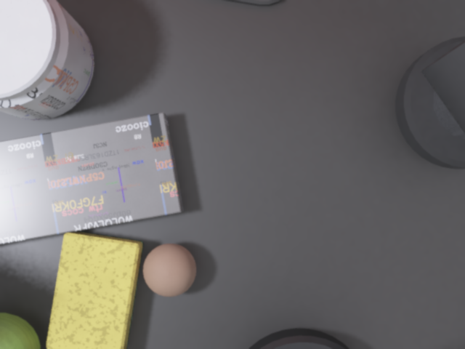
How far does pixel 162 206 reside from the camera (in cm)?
51.0

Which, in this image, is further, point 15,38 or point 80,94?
point 80,94

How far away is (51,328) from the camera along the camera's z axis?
1.659ft

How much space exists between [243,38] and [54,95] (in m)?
0.157

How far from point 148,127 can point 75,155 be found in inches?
2.31

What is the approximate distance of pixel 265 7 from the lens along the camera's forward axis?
53.9 centimetres

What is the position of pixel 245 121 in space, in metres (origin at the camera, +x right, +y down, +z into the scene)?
(0.010, -0.042, 0.537)

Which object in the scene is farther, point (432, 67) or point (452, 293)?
point (452, 293)

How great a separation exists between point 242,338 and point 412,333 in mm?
133

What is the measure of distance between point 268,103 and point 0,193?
0.215 m

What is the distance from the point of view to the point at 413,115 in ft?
1.649

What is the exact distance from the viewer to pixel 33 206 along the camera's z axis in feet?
1.674

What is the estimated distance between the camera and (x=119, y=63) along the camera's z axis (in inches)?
21.19

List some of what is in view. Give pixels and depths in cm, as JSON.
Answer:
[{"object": "sponge", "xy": [94, 291], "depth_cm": 50.6}]

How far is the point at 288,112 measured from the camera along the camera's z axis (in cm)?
53.8

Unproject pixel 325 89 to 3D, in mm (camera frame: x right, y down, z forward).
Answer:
(73, -67, 538)

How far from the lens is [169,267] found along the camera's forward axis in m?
0.496

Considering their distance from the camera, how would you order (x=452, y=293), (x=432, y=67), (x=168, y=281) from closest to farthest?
1. (x=432, y=67)
2. (x=168, y=281)
3. (x=452, y=293)
